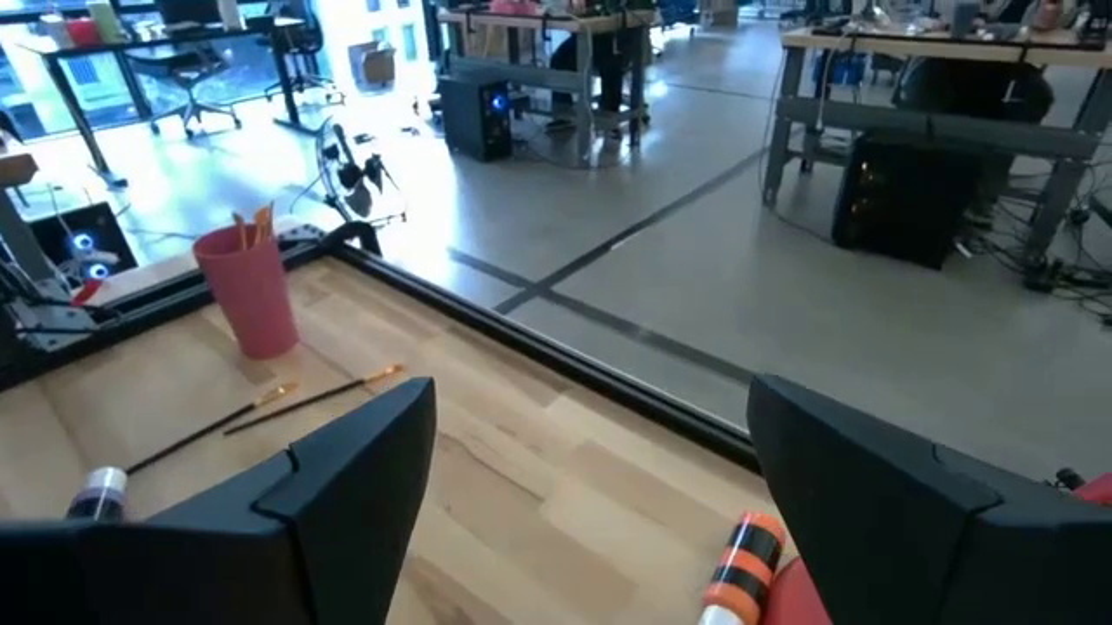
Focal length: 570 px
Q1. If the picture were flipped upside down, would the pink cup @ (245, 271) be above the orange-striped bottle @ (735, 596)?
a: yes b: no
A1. b

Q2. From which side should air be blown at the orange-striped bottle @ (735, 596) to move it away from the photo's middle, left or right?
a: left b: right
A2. a

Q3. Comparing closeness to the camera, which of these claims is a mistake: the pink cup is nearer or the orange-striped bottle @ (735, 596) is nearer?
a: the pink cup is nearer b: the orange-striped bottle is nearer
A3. a

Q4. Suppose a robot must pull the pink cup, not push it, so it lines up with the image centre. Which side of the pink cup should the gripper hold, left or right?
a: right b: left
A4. a

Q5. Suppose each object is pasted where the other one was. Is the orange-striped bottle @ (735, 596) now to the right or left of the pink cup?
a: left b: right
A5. a

